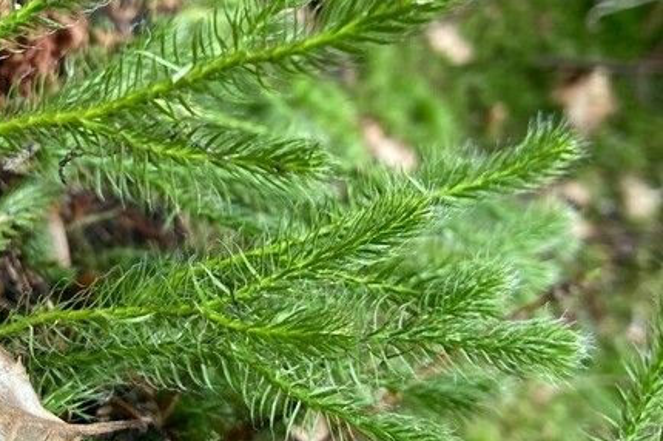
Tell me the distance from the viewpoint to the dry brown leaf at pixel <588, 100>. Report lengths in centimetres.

43.8

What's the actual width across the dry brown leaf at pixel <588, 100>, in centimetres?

1.7

